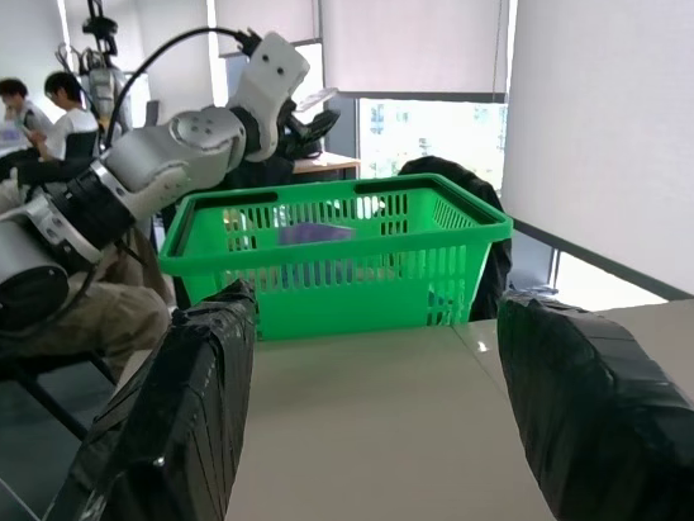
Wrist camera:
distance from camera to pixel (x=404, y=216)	31.0 inches.
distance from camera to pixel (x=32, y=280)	13.2 inches.
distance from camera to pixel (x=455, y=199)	26.4 inches.
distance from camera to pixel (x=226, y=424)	2.9 inches.
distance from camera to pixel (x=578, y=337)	2.9 inches.
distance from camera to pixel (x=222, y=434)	2.8 inches.
